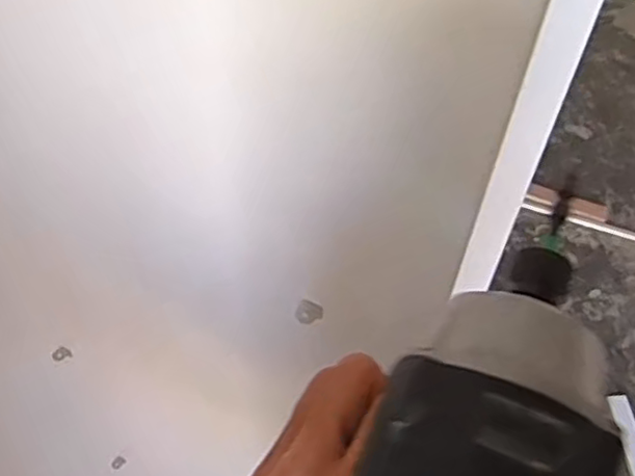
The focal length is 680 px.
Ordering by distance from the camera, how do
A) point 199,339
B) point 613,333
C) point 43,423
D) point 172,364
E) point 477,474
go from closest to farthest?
point 477,474
point 199,339
point 172,364
point 43,423
point 613,333

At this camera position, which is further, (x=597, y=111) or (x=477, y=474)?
(x=597, y=111)

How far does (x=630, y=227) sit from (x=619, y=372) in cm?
50.2

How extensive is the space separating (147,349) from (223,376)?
92mm

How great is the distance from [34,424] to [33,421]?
0.011m

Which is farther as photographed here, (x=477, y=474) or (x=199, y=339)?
(x=199, y=339)

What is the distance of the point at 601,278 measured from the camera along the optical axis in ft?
6.031

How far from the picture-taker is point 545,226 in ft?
6.349

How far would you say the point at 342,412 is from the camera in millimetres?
226

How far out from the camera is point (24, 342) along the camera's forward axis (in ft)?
4.264

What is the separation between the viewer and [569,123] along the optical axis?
2.228 metres

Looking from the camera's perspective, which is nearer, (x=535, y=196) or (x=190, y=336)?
(x=190, y=336)

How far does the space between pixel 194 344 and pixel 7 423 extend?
845 millimetres

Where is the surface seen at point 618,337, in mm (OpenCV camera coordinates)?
(784, 259, 1723)

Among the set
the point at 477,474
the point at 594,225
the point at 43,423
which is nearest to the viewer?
the point at 477,474

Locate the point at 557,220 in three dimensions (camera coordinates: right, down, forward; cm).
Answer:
(70.1, -5.0, 194.9)

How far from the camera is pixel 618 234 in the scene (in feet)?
6.275

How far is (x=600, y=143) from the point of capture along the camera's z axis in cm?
214.6

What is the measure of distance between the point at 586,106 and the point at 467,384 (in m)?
2.338

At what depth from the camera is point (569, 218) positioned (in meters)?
1.956

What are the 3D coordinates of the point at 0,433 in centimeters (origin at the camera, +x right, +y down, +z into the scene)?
(-56.6, 35.1, 126.4)

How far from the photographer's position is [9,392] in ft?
4.192

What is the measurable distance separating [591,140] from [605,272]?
522 millimetres
